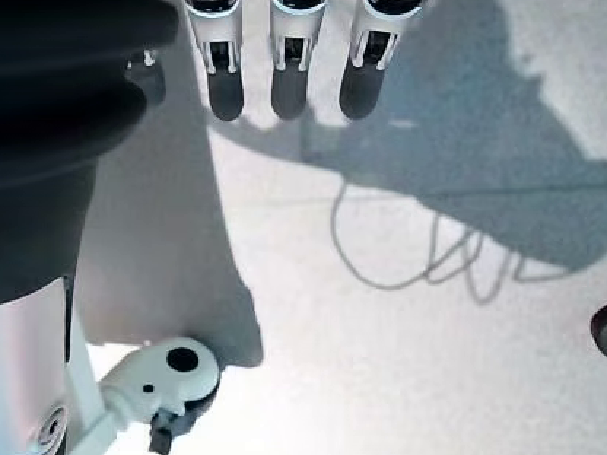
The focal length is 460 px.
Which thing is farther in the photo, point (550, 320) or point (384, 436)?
point (384, 436)

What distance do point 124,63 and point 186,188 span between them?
0.476m

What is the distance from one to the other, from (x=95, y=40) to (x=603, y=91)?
0.466m

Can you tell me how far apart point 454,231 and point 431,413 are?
218 millimetres

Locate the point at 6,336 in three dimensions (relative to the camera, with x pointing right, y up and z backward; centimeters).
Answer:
(-7.8, -2.9, -11.4)

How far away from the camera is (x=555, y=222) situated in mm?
469

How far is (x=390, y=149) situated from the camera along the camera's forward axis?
1.566 ft

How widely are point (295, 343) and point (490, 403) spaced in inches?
8.51

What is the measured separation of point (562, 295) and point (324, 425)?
1.015ft

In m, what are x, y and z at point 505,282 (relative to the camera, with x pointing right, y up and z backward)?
(0.196, -0.054, -0.495)

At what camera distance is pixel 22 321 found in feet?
0.378

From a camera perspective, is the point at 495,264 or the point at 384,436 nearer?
the point at 495,264

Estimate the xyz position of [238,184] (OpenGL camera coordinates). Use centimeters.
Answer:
(-7.4, 4.9, -52.0)

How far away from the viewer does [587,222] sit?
463 millimetres

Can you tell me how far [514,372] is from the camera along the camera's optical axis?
20.53 inches

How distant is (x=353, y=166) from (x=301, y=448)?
0.384 m

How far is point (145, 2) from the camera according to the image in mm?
66

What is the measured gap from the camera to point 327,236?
0.520 metres

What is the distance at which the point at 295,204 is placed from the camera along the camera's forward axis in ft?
1.691

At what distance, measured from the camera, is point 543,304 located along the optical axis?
1.621 ft

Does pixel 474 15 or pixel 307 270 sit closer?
pixel 474 15
